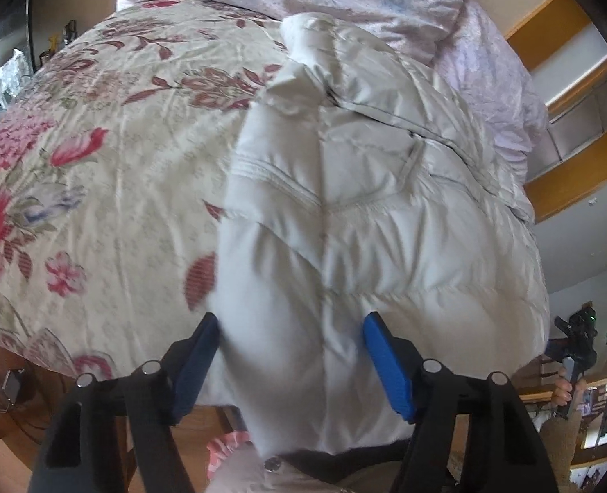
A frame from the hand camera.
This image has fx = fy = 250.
Distance from camera to the point at (442, 230) minus distance to the floral bedspread located at (103, 159): what is it? Use cm. 4.4 cm
Find the distance between the floral bedspread located at (103, 159) and the point at (81, 189). Use cm. 2.5 cm
From where this photo was taken, how far away is the point at (467, 110)? Use cm. 27.8 cm
Based on this photo, what's the distance between the point at (381, 71) and the point at (467, 110)? Use cm. 18.8 cm
Which is closer: the point at (81, 189), the point at (381, 71)? the point at (81, 189)
The point at (411, 185) to the point at (442, 230), how far? Use cm. 4.0 cm
depth of the point at (104, 141)
Use cm. 11.8 cm
